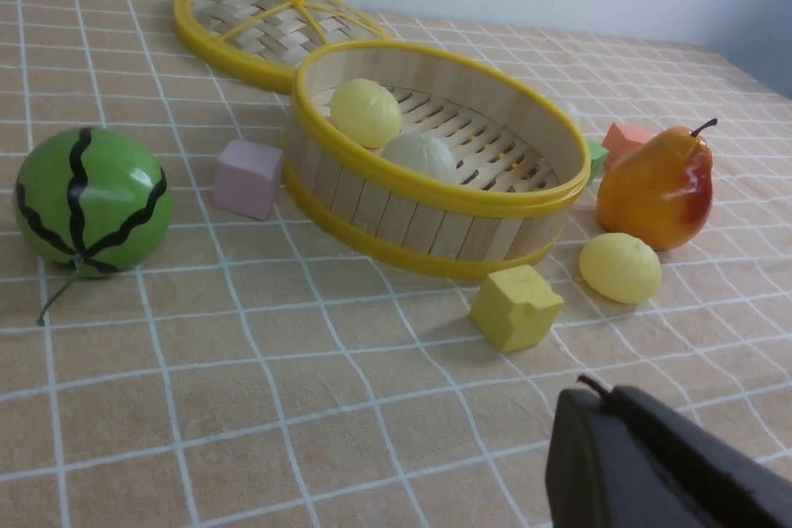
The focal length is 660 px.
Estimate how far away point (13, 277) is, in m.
0.34
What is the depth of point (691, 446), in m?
0.10
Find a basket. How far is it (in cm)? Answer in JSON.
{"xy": [441, 192], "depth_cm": 39.2}
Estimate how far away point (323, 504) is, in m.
0.29
